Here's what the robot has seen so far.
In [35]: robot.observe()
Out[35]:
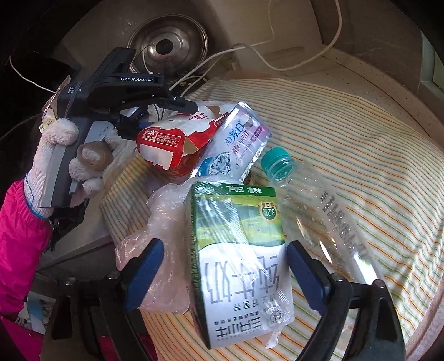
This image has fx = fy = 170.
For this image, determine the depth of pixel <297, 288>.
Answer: 12.2 centimetres.
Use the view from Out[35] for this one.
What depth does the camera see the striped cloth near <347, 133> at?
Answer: 18.0 centimetres.
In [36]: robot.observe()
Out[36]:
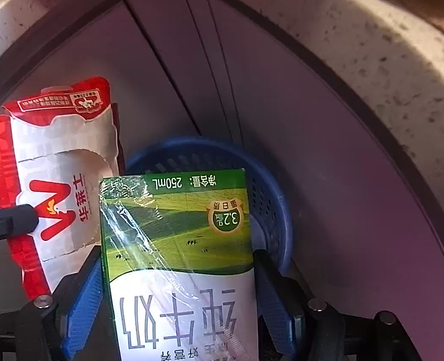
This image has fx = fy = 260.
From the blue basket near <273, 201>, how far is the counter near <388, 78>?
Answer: 22.0 centimetres.
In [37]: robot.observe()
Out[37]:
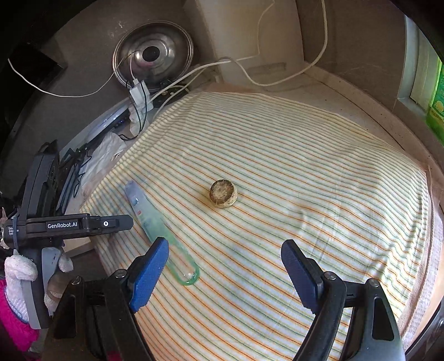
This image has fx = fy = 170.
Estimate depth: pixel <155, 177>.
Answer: 26.4 centimetres.
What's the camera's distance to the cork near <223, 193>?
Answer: 20.1 centimetres.
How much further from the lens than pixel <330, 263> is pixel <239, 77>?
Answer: 25.0 centimetres.
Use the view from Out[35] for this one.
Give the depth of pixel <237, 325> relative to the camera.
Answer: 8.0 centimetres.
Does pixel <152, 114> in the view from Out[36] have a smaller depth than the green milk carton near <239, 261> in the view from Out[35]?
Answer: No.
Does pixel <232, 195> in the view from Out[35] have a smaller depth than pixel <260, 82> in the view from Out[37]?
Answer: Yes.
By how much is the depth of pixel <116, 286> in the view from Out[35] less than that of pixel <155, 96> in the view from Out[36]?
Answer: 21.0 centimetres.
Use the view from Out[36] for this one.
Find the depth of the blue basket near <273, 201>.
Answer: 27.0 centimetres.
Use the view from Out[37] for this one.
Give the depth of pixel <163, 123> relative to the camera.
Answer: 35.7 centimetres.
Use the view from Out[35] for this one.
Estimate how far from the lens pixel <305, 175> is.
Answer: 17.7 centimetres.
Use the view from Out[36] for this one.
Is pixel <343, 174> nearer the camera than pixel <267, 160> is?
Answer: Yes.
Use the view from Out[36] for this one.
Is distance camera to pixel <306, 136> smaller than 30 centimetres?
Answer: Yes.
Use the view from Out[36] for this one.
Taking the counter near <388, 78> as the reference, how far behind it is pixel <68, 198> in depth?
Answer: 8.5 centimetres.
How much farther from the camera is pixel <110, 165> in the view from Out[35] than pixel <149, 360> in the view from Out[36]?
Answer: 33.5 centimetres.
